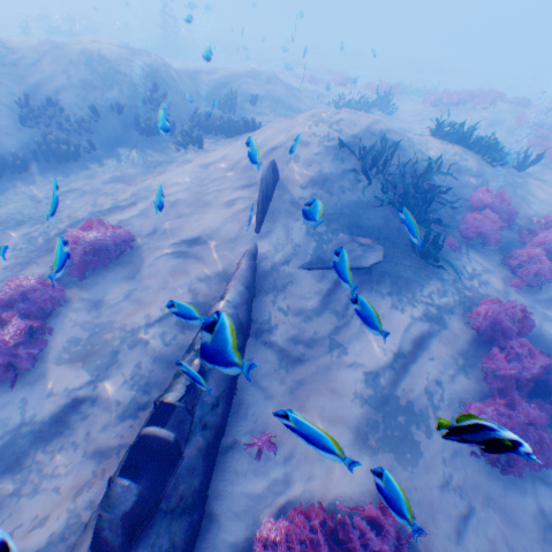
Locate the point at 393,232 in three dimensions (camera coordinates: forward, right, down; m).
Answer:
(8.62, 2.79, -1.05)

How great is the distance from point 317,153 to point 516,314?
19.2ft

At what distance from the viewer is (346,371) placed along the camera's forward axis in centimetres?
652

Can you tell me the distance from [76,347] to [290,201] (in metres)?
5.26

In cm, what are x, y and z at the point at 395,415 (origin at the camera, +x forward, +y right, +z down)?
(622, 202, 233)

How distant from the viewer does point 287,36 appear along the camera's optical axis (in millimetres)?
52559

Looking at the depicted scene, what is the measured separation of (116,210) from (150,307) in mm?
3239

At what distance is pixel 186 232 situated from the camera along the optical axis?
8218 millimetres

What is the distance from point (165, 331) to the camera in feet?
22.6

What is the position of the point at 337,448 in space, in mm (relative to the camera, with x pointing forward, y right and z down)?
(2405, 397, 1111)

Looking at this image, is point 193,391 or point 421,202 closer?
point 193,391

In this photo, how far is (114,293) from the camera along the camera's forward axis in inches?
292

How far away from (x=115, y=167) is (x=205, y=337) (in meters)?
9.39

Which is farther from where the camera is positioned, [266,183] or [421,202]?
[421,202]

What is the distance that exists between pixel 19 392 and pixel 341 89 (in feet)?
76.7

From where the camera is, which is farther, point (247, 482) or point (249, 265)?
point (249, 265)

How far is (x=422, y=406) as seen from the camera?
6.39 metres

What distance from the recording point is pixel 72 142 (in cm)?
1177

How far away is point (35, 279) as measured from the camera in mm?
6994

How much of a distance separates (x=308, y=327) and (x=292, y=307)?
20.1 inches

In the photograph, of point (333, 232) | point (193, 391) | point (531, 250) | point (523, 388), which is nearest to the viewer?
point (193, 391)

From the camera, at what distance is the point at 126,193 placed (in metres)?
9.70

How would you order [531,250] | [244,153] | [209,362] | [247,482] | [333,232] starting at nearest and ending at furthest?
1. [209,362]
2. [247,482]
3. [333,232]
4. [531,250]
5. [244,153]
